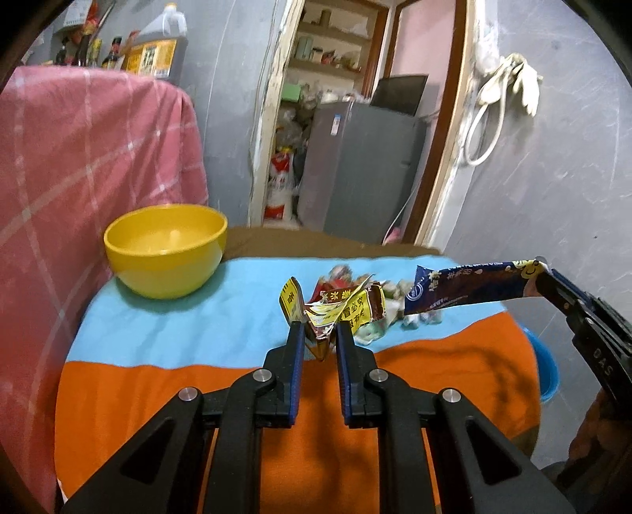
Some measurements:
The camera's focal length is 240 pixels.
Input: Less than 10 centimeters from the camera: is that where the spot at pixel (148, 109) is? Answer yes or no.
Output: no
Input: whether the spot at pixel (173, 222) is farther from the viewer than the crumpled yellow-and-brown wrapper @ (344, 308)
Answer yes or no.
Output: yes
Input: Which has the larger distance to the camera, the tabletop @ (178, 328) or the blue packet @ (466, 289)? Tell me briefly.
Output: The tabletop.
Input: Report the point-to-point distance between the blue packet @ (466, 289) and the spot at pixel (173, 222). Tell me briefly.
Output: Looks like 31.1 centimeters.
Input: From where this photo was taken, how far away is the spot at pixel (445, 105)? Answer in a sentence.
Output: The depth is 72.9 centimeters.
Input: How far away from the viewer does the spot at pixel (323, 328) sit? Answer in a sentence.
Output: Its depth is about 11.9 centimeters.
Input: What's the range from the camera to the spot at pixel (512, 270)? Tell me briefly.
Output: 13.5 centimeters or so.
